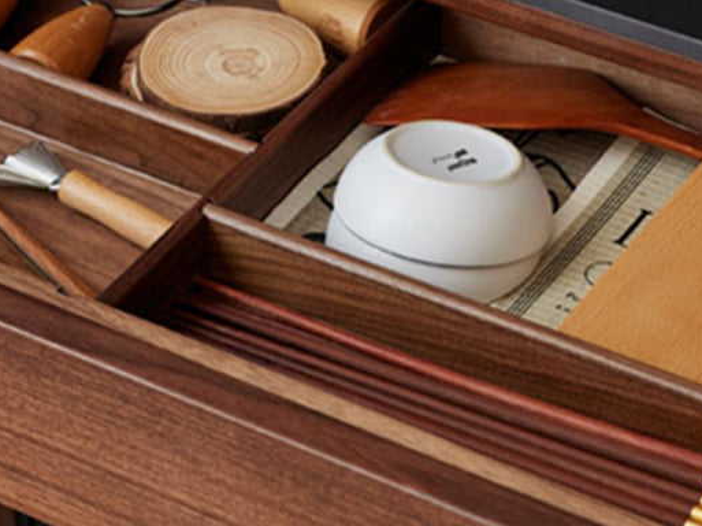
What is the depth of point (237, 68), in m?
1.73
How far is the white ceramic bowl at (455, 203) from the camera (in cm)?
162.4
